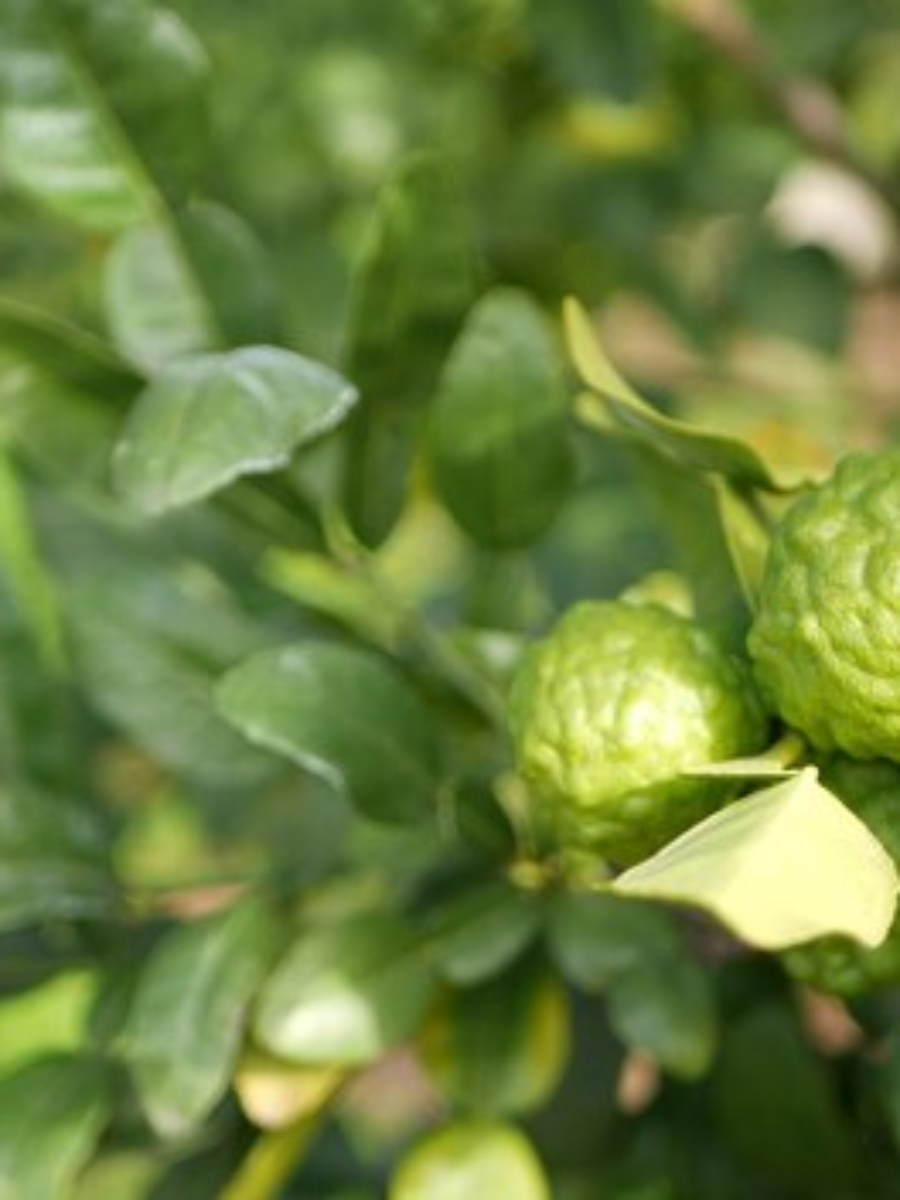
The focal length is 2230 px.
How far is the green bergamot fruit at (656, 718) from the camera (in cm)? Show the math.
Endpoints: (623, 599), (623, 870)
Actual size ≈ 5.6 cm
Size in pixels = 870 − 599 = 271 px
Distance from the camera = focal length × actual size / size in pixels = 2230 × 5.6 / 271 = 46.1 cm
